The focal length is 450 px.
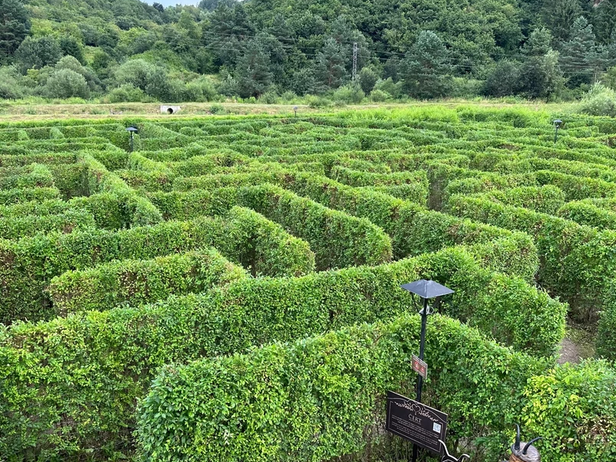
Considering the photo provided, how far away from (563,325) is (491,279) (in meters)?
1.74

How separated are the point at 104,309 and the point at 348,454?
261 inches

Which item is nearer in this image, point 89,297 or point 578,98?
point 89,297

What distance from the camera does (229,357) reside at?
23.8 ft

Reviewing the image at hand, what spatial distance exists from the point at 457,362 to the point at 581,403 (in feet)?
6.53

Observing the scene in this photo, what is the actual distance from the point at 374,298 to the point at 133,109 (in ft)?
177

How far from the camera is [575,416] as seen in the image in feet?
21.1

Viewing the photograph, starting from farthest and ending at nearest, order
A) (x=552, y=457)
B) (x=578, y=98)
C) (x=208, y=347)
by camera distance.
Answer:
1. (x=578, y=98)
2. (x=208, y=347)
3. (x=552, y=457)

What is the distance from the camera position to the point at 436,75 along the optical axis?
7204cm

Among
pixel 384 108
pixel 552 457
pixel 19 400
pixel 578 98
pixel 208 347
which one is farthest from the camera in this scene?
pixel 578 98

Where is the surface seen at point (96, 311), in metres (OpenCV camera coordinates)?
(-4.21, 1.60, 8.75)

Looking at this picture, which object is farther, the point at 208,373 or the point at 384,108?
the point at 384,108

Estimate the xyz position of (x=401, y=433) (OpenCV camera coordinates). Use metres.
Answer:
(1.59, 3.47, 7.76)

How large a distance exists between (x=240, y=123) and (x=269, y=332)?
33654mm

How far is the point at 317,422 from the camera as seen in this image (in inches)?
292

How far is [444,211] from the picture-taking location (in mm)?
19473

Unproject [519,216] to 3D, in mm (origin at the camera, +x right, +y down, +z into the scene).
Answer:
(7140, -492, 15597)

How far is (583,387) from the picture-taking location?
672 cm

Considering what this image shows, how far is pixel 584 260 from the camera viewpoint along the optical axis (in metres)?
14.1

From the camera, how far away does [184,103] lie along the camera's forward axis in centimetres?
6516

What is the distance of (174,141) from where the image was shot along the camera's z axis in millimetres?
30821

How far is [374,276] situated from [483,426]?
4.10 metres
